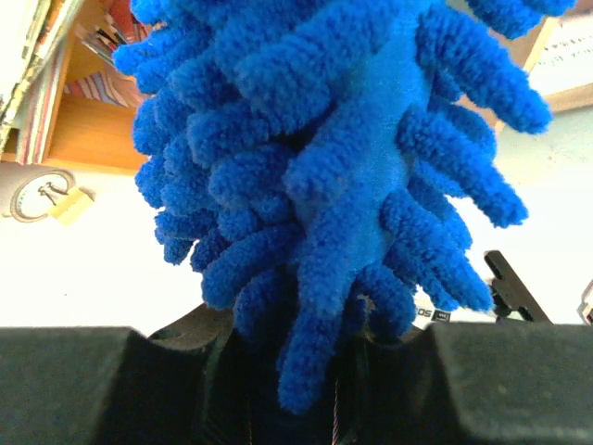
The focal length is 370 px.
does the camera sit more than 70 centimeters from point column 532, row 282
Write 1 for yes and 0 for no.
0
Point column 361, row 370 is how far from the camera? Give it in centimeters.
around 6.6 centimeters
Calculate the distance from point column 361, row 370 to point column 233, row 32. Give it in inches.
around 2.6 inches
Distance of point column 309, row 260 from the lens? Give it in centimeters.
around 7.2 centimeters
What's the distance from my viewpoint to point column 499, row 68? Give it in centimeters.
around 6.5 centimeters
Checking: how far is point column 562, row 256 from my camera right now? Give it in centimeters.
around 40.4 centimeters
